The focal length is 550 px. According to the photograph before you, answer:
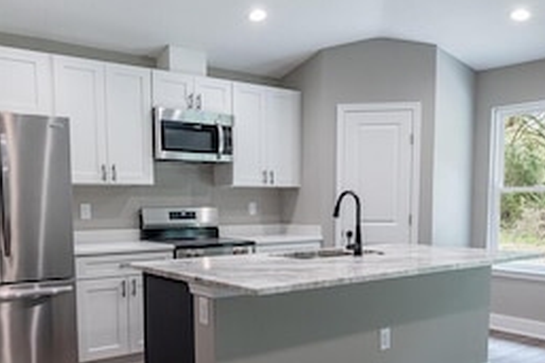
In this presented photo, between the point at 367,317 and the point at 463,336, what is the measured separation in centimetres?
90

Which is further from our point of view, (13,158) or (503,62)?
(503,62)

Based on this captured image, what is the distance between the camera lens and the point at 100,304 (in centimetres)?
383

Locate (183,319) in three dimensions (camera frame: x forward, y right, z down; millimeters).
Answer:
(2532, -423, 664)

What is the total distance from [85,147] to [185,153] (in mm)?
803

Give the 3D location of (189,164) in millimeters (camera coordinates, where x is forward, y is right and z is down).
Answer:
(5018, -749, -114)

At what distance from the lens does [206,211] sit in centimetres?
503

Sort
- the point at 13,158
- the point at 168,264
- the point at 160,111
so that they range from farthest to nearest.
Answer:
the point at 160,111 > the point at 13,158 > the point at 168,264

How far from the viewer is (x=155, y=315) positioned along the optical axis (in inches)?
109

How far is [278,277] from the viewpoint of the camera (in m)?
2.26

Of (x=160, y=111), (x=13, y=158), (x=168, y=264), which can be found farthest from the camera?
(x=160, y=111)

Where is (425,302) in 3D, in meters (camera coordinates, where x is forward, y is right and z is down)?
(3.19, 0.90, 0.73)

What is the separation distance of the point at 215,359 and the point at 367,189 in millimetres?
3020

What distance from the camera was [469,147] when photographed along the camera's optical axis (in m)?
5.44

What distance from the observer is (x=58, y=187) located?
142 inches

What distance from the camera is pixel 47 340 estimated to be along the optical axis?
3.48 meters

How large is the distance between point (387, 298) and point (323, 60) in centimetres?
274

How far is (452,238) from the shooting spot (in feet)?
16.9

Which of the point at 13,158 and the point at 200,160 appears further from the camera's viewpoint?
the point at 200,160

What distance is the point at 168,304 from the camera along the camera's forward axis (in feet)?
8.69

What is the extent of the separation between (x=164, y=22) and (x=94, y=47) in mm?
675

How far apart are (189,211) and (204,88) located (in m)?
1.06

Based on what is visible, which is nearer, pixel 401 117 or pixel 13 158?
pixel 13 158
